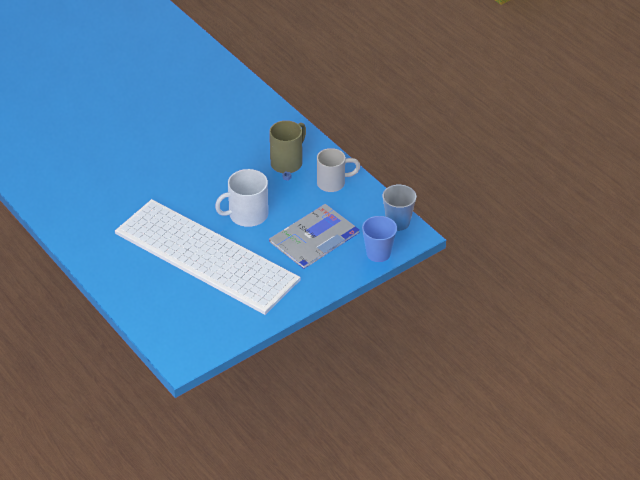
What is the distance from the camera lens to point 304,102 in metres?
5.228

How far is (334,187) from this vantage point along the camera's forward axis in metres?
3.680

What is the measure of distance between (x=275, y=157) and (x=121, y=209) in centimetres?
38.6

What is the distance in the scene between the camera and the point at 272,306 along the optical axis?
3.417 m

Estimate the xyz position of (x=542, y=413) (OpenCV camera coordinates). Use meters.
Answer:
(0.613, 0.478, 4.278)

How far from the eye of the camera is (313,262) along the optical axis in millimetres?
3520

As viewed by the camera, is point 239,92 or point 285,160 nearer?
point 285,160

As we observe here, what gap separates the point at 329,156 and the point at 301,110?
1525 millimetres

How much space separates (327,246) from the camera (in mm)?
3544

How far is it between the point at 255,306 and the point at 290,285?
0.323 ft

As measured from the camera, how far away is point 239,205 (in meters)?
3.562

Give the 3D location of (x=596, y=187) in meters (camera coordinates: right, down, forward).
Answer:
(0.877, -0.167, 4.930)

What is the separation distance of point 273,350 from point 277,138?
2.932ft

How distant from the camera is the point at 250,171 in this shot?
3602mm

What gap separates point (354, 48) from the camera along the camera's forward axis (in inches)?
214.13

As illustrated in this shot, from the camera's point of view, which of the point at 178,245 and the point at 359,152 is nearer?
the point at 178,245
